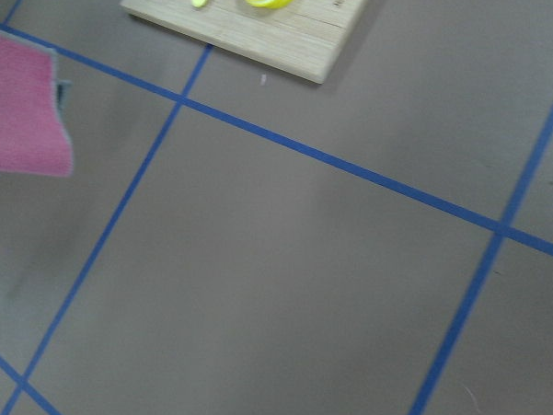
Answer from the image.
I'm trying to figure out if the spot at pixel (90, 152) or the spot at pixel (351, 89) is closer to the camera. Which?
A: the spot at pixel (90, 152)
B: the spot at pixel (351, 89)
B
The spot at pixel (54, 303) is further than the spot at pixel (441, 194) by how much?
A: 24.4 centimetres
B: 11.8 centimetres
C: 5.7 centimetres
B
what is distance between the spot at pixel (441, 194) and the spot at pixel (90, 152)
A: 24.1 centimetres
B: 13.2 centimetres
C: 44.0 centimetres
C
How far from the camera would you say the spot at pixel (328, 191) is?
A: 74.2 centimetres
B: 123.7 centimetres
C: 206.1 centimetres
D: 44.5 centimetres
D
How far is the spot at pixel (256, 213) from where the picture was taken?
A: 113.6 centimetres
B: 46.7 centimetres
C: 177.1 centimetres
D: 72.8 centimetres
B
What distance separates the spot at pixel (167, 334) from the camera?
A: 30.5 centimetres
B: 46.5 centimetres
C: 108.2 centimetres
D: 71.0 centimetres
B
